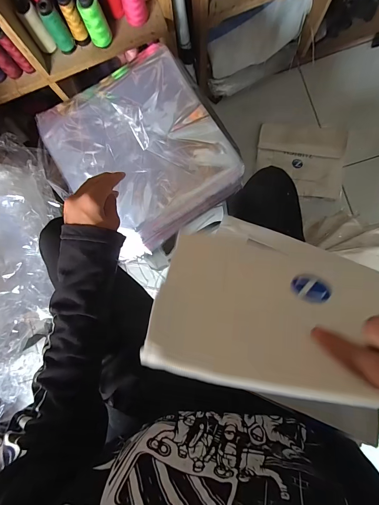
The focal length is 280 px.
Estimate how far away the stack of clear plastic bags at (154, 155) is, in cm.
54.4
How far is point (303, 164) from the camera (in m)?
0.953
